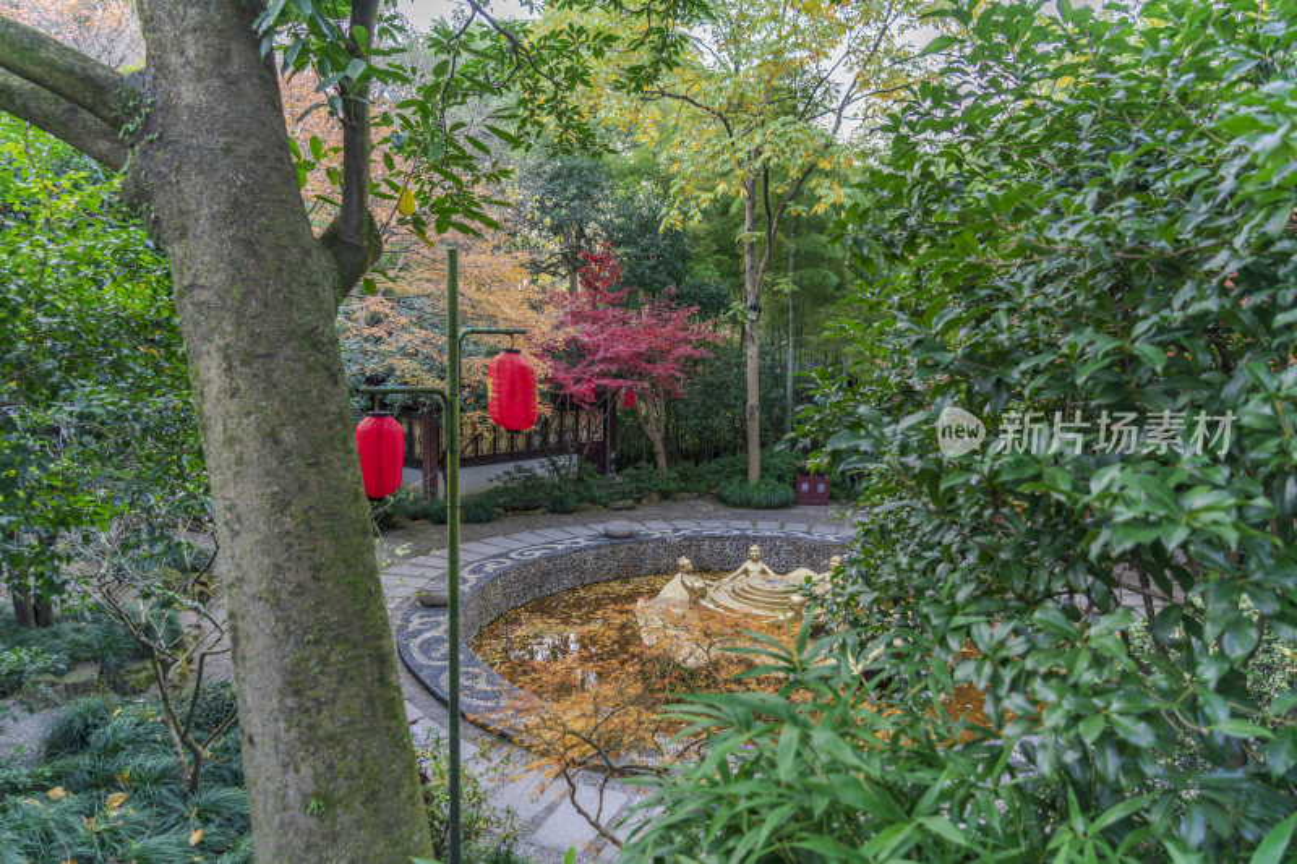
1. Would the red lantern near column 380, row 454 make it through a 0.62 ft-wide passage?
no
